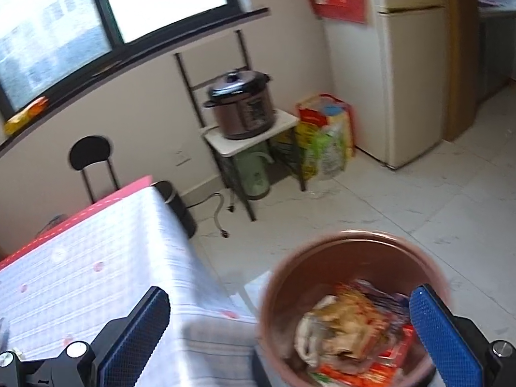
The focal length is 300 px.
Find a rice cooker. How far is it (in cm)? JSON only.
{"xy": [239, 97], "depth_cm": 113.9}
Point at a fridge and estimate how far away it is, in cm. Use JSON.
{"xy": [389, 64], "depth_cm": 116.3}
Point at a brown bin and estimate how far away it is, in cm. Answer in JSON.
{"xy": [386, 261], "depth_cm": 43.2}
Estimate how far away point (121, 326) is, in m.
0.078
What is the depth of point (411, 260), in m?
0.398
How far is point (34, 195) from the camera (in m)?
1.114
